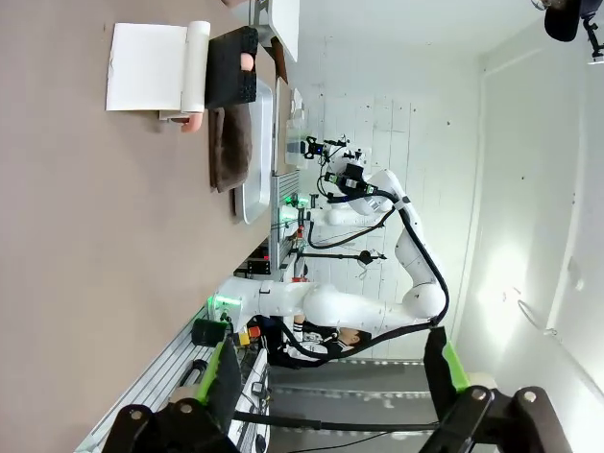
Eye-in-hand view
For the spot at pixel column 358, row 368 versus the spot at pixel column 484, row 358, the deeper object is the spot at pixel column 358, row 368.
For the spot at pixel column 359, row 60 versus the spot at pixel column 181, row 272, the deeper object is the spot at pixel column 359, row 60.
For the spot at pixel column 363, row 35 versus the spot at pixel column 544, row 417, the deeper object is the spot at pixel column 363, row 35.
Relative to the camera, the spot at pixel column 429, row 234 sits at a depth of 3.83 metres.
